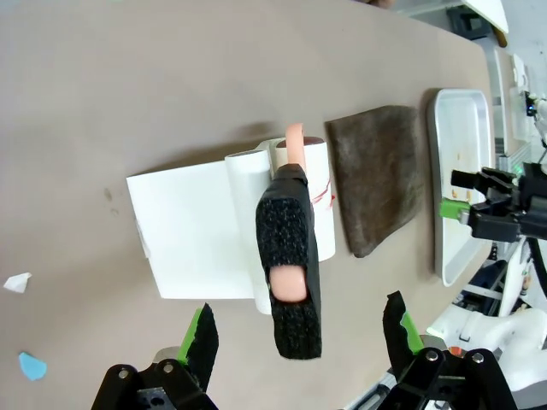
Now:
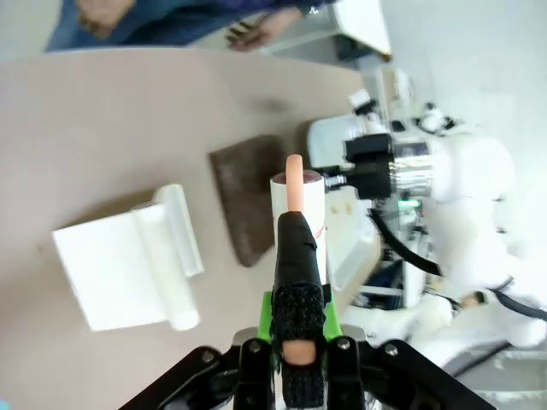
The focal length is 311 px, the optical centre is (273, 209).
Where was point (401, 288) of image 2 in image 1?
[500, 291]
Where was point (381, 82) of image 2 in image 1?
[498, 68]
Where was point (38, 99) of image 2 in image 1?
[119, 30]
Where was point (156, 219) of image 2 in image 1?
[252, 169]
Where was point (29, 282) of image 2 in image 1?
[91, 233]
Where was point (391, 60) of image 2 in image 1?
[507, 45]
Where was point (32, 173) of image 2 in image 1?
[108, 110]
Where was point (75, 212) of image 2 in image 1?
[157, 158]
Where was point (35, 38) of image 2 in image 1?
out of view
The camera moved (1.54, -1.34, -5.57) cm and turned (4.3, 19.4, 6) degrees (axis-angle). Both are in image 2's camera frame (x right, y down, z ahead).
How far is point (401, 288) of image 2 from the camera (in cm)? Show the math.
In image 1: (500, 291)
Lens distortion: too large to triangulate
Estimated depth ≈ 206.5 cm
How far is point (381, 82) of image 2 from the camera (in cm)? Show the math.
In image 1: (498, 68)
Lens distortion: too large to triangulate
Estimated depth ≈ 164.7 cm
